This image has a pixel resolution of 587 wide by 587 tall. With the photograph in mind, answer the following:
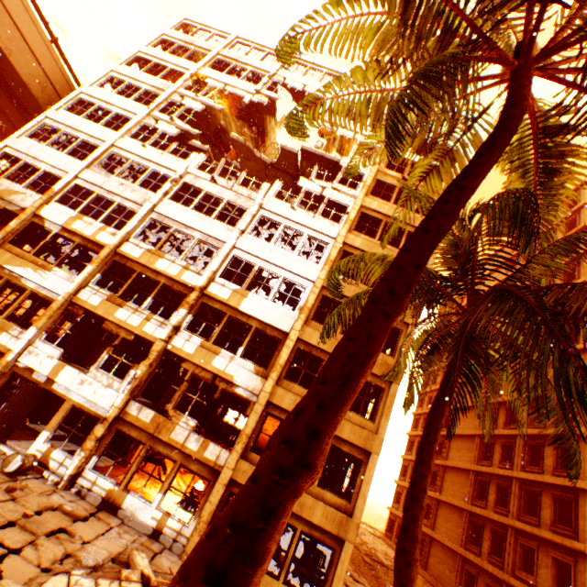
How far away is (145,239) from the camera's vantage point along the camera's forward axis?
20.7 meters

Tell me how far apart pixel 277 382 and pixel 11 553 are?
27.9ft

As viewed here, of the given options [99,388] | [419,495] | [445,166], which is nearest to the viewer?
[419,495]

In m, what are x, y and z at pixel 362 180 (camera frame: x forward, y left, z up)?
(18.33, -4.32, 7.07)

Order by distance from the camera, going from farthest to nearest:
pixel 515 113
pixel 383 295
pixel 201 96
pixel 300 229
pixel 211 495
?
pixel 201 96 → pixel 300 229 → pixel 211 495 → pixel 515 113 → pixel 383 295

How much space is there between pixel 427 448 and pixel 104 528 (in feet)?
35.9

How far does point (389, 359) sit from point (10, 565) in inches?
510

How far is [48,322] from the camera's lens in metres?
12.7

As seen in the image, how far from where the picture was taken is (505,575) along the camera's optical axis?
18688 millimetres

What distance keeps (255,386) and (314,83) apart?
2216cm

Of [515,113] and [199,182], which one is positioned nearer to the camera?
[515,113]

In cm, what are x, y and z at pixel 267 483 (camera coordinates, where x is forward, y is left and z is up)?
(171, 15, -111)

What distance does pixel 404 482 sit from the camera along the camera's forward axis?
116 ft

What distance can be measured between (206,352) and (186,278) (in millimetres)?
3888

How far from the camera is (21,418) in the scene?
37.0 feet

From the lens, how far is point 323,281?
14.7m

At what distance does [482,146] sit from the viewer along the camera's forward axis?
3.59m

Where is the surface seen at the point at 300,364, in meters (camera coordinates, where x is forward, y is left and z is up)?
(18.36, -0.43, -4.45)

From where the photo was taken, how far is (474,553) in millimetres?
22125

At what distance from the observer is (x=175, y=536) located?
1013cm

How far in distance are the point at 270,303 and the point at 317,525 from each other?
350 inches

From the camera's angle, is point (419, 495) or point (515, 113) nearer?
point (419, 495)

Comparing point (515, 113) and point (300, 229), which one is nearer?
point (515, 113)
